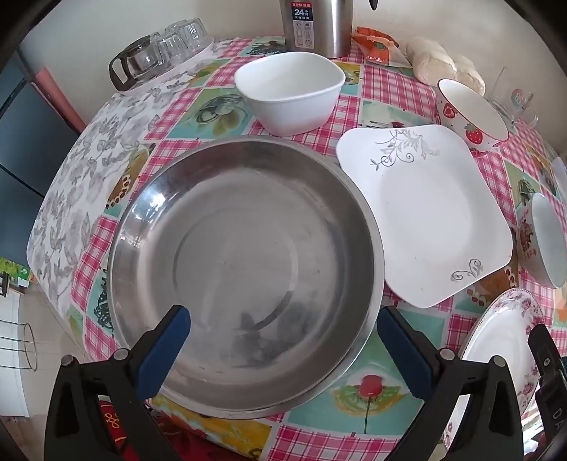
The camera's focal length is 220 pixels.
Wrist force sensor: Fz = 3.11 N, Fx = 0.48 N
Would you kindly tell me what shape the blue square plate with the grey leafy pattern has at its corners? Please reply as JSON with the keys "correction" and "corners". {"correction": "The square plate is white, not blue.", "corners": "rounded"}
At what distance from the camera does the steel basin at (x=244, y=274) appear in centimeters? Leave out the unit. 17.9
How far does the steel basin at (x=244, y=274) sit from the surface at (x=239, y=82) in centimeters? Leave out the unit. 19.1
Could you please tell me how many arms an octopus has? Eight
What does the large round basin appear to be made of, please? Shiny metal, likely steel
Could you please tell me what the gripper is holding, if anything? Nothing
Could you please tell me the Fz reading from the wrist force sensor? 3.11 N
